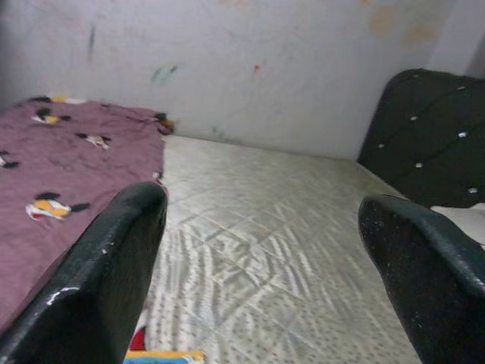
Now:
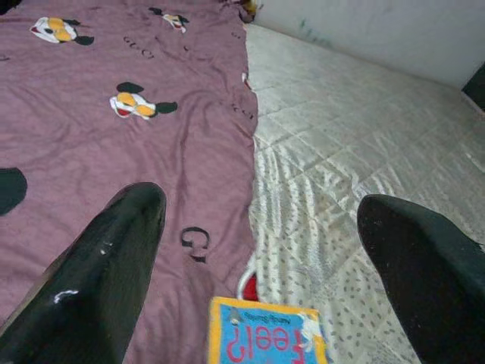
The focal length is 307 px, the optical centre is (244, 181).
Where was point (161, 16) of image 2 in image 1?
[85, 138]
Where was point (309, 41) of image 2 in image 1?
[223, 142]
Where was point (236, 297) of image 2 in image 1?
hidden
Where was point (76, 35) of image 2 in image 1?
[5, 162]
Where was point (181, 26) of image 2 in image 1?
[103, 144]
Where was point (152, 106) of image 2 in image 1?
[67, 208]
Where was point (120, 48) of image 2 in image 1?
[44, 167]
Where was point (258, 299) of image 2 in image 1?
[145, 350]
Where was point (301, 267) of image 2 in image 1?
[193, 319]
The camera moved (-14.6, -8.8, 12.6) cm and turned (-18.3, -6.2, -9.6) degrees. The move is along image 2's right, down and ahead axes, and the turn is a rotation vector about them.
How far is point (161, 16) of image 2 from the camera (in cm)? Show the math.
Match in image 1: (85, 138)
Lens distortion: small
Without the rotation = (85, 138) rotated by (18.3, 6.2, 9.6) degrees = (128, 9)
Disparity in x = 128 - 161 = -33 px
Pixels from centre = 128 - 244 = -116 px
Depth = (focal length * move right - pixels from centre * move ahead) / disparity = (307 * (-14.6) - (-116) * 12.6) / (-33) = (-4482.2 - (-1461.6)) / (-33) = -3020.6 / (-33) = 91.5 cm
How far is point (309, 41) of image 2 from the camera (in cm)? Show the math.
Match in image 1: (223, 142)
Lens distortion: small
Without the rotation = (223, 142) rotated by (18.3, 6.2, 9.6) degrees = (272, 34)
Disparity in x = 272 - 309 = -37 px
Pixels from centre = 272 - 244 = 28 px
Depth = (focal length * move right - pixels from centre * move ahead) / disparity = (307 * (-14.6) - 28 * 12.6) / (-37) = (-4482.2 - 352.8) / (-37) = -4835 / (-37) = 130.7 cm
